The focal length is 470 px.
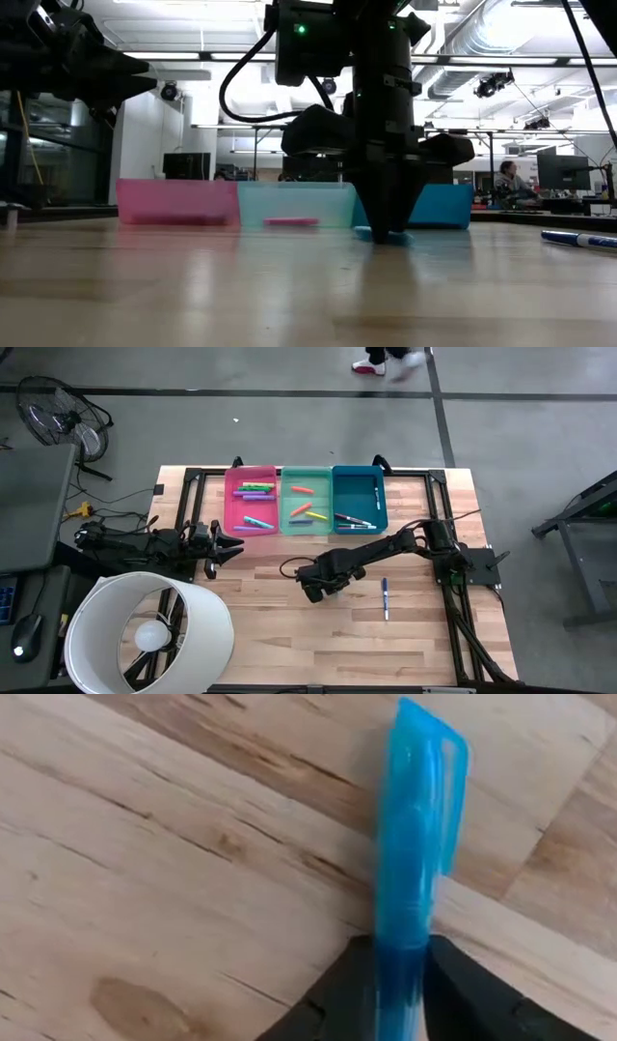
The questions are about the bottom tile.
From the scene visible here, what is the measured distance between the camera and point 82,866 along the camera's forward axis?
0.272 feet

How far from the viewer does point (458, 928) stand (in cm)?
8.3

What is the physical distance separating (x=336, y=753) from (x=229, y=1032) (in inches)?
2.29

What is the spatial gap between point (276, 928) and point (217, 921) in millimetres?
10

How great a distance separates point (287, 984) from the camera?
0.293ft

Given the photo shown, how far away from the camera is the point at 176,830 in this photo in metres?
0.079

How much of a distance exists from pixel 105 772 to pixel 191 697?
0.72 inches

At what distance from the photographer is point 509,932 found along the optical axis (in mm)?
82

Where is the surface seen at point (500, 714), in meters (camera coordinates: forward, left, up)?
(0.069, -0.029, 0.023)

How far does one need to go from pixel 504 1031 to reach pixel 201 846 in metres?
0.054

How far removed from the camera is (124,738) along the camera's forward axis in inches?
2.93

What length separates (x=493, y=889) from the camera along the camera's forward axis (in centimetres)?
7.9

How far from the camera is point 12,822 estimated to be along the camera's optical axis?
81 millimetres

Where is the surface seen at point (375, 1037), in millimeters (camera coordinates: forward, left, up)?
(90, -13, -33)

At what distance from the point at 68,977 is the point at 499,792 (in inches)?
3.28

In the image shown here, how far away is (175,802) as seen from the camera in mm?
78

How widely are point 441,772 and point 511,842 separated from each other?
1.8 centimetres

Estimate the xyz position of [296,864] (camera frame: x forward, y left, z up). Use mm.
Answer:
(80, 2, 1)
